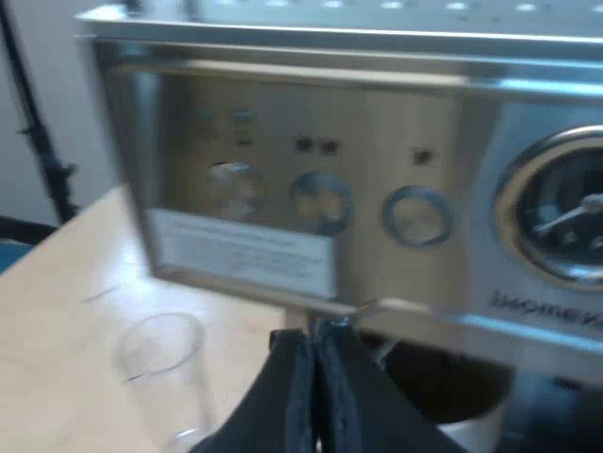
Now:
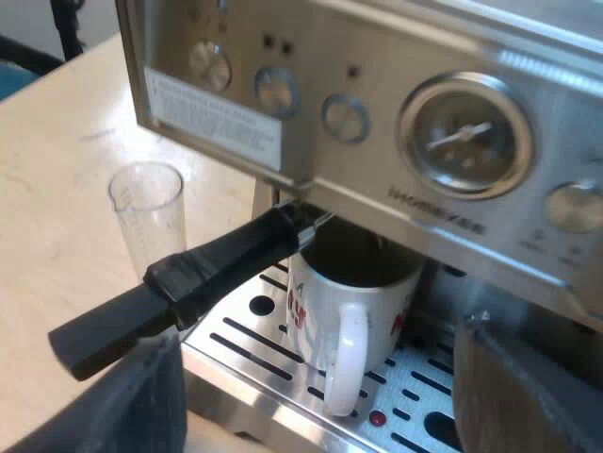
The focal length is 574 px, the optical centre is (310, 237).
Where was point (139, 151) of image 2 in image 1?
[147, 303]
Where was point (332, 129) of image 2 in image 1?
[399, 233]
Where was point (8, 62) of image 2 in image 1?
[5, 239]
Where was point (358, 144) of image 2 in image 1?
[438, 246]
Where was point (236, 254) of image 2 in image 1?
hidden
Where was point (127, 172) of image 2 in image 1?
[138, 329]
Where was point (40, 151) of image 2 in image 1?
[40, 323]
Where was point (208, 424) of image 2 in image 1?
out of view
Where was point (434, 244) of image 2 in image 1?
[565, 359]
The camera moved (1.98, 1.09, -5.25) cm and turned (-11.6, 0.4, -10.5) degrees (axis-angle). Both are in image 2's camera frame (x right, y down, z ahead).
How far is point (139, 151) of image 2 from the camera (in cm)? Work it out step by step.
Match in image 1: (147, 303)
Lens distortion: small
Corrected for the turn = (147, 303) rotated by (11.6, -0.4, 10.5) degrees = (144, 156)
Parallax in x = 144 - 139 = 5 px, too small to triangulate
Depth ~ 61.4 cm
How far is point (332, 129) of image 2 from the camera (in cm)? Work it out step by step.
Match in image 1: (399, 233)
Lens distortion: small
Corrected for the turn = (399, 233) rotated by (11.6, -0.4, 10.5) degrees = (407, 132)
Parallax in x = 407 - 332 = 75 px
Pixels from centre = 407 - 310 = 97 px
Depth = (focal length * move right - pixels from centre * move ahead) / parallax = (574 * 1.98 - 97 * (-5.25)) / 75 = (1136.52 - (-509.25)) / 75 = 1645.77 / 75 = 21.9 cm
